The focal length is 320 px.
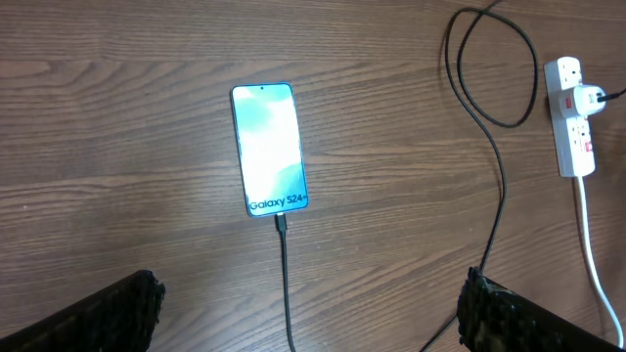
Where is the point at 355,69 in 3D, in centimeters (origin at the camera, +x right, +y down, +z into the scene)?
(5.7, -14.7, 43.6)

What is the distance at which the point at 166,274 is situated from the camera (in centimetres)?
35.0

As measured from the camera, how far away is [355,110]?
17.06 inches

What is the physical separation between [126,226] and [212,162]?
11.3 centimetres

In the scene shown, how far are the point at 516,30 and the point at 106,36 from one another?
0.61 metres

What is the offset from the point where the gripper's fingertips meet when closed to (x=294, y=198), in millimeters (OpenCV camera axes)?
(-22, -8, 297)

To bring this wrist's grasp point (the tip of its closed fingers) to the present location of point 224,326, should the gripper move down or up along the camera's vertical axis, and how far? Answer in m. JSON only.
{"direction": "down", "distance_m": 0.140}

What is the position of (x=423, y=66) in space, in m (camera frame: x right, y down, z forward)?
(0.163, -0.165, 0.473)

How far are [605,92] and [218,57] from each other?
0.72m

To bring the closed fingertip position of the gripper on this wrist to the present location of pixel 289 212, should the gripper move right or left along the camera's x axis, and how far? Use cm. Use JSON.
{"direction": "left", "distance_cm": 3.0}

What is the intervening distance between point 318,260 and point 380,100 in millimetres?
235

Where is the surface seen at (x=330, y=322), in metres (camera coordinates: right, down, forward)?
(0.021, 0.188, 0.410)

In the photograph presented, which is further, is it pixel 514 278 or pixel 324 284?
pixel 514 278

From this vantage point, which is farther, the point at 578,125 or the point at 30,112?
the point at 578,125

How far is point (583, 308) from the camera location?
1.858 feet

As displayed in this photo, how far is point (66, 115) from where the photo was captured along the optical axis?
0.33 meters

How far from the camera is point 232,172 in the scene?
378 mm

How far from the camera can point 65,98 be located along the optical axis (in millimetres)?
326

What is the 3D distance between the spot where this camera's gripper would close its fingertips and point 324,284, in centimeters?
33.2

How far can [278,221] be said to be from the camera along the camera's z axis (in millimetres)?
387

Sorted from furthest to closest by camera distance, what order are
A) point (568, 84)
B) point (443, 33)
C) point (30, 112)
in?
point (568, 84), point (443, 33), point (30, 112)

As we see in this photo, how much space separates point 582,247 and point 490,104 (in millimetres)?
324

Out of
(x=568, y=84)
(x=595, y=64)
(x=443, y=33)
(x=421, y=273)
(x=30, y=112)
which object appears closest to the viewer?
(x=30, y=112)

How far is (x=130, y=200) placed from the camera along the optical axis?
0.34 metres

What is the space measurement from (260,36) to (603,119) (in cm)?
65.9

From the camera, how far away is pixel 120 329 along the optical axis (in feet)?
0.26

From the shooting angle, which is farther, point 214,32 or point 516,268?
point 516,268
